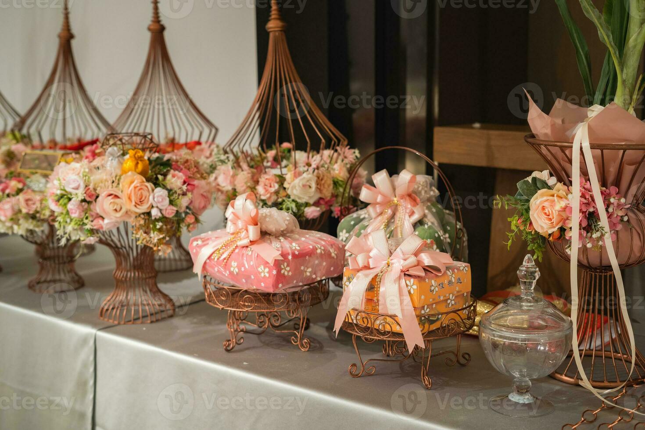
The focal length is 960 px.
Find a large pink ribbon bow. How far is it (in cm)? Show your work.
Position in the image: (391, 278)
Endpoints: (384, 231), (410, 352)
Size in the image = √((410 − 384)² + (352 − 231)²) = 124 px
Actual size ≈ 17.0 cm
Distance from the camera = focal length × actual size ÷ size in the image = 960 × 17.0 ÷ 124 = 131.6 cm
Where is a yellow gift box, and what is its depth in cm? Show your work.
Position in the image: (430, 288)
Endpoints: (342, 284), (470, 288)
Size in the image = √((470 − 342)² + (288 − 284)²) = 128 px
Actual size ≈ 17.5 cm
Distance from the camera = focal length × actual size ÷ size in the image = 960 × 17.5 ÷ 128 = 131.2 cm
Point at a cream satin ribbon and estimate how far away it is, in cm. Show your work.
Position in the image: (608, 246)
Endpoints: (587, 112), (608, 403)
Size in the image = √((608 − 587)² + (403 − 112)²) = 292 px
Actual size ≈ 36.8 cm
Distance from the camera = focal length × actual size ÷ size in the image = 960 × 36.8 ÷ 292 = 121.0 cm
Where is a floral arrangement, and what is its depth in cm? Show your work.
Position in the image: (128, 195)
Endpoints: (47, 195), (212, 193)
Size in the image = √((212 − 47)² + (195 − 193)²) = 165 px
Actual size ≈ 26.6 cm
Distance from the camera = focal length × actual size ÷ size in the image = 960 × 26.6 ÷ 165 = 154.8 cm
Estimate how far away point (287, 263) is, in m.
1.40
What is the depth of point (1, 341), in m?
1.75
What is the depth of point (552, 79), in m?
1.74
